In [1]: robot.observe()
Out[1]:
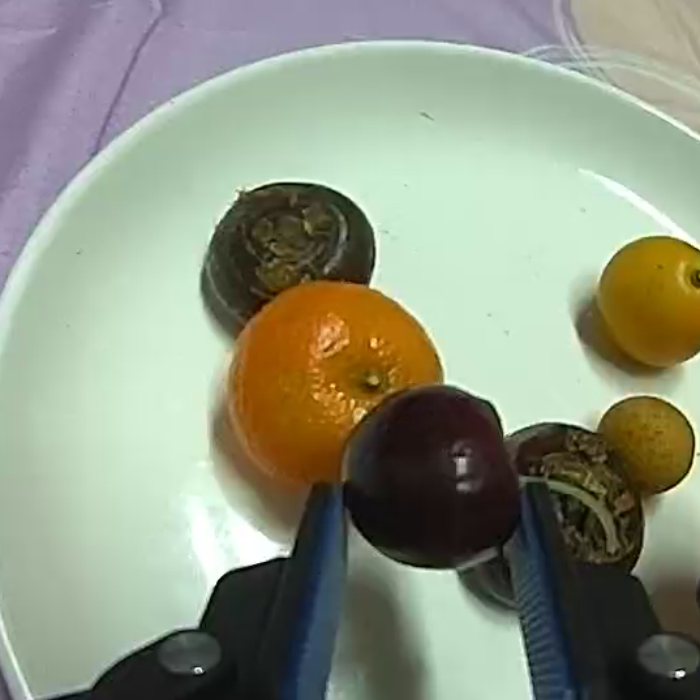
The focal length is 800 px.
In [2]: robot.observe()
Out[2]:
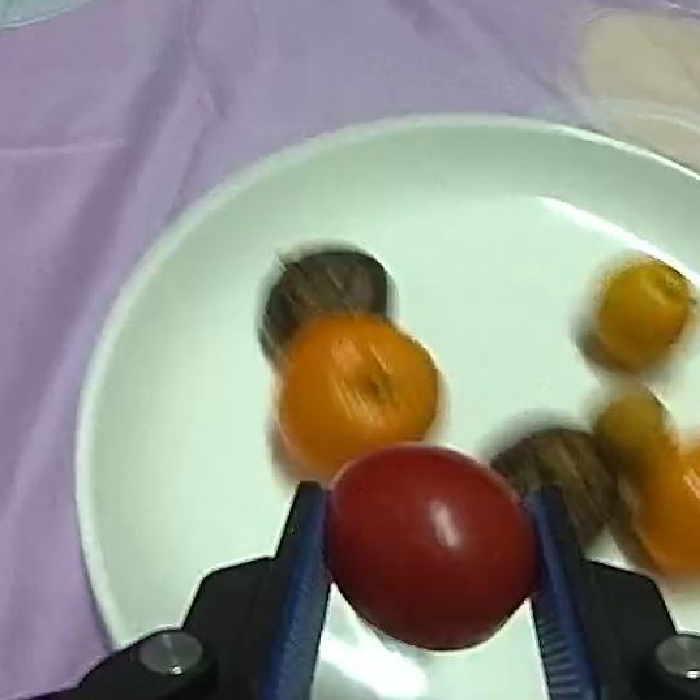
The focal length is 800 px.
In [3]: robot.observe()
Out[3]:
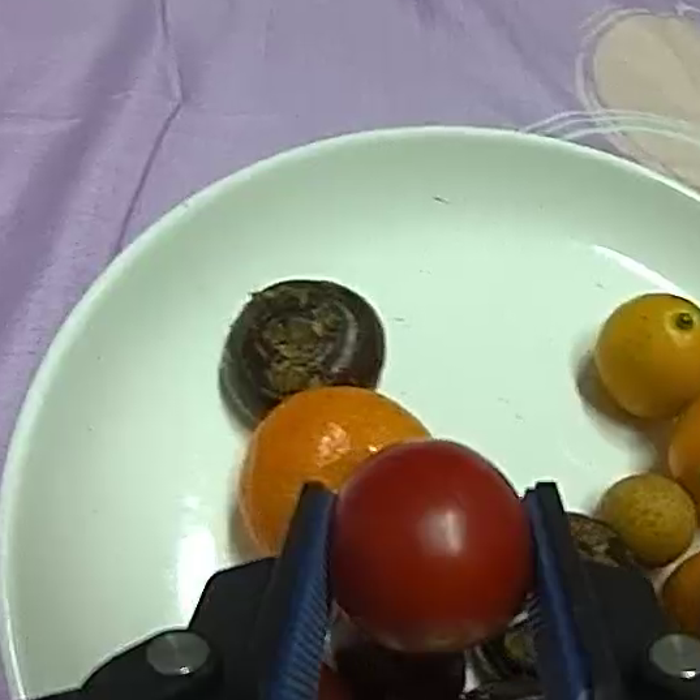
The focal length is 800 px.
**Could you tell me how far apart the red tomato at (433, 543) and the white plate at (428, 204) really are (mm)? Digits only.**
154

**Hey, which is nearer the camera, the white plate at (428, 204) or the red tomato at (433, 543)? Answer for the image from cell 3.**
red tomato

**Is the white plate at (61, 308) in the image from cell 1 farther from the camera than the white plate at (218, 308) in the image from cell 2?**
no

